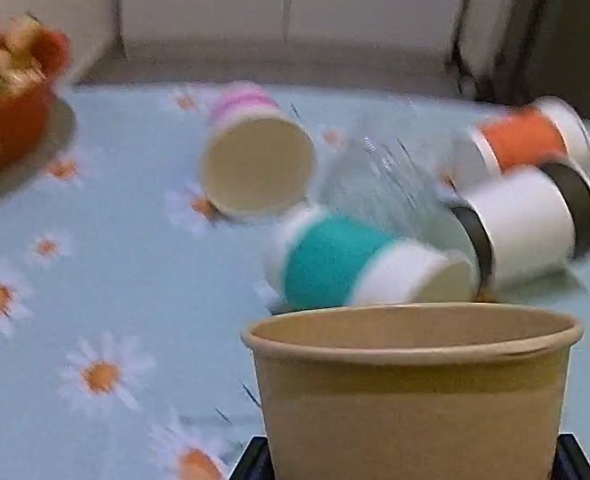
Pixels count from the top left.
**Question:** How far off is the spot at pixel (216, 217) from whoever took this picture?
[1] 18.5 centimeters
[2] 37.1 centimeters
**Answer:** 2

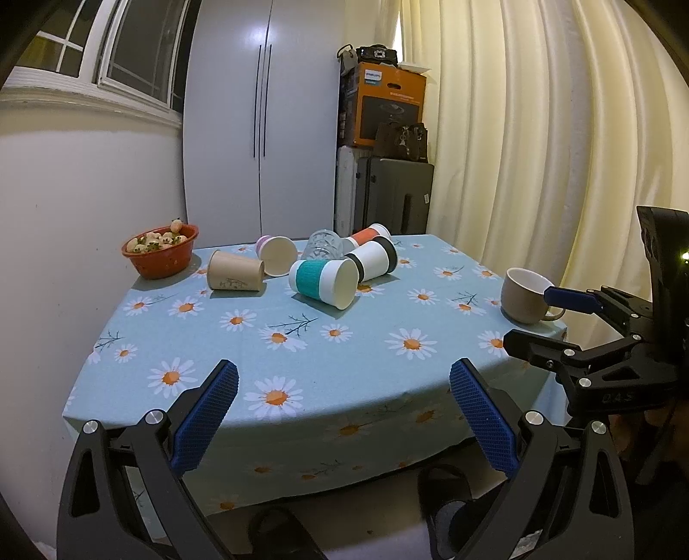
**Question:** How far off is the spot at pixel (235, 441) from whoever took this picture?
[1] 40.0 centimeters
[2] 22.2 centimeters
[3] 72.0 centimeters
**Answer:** 2

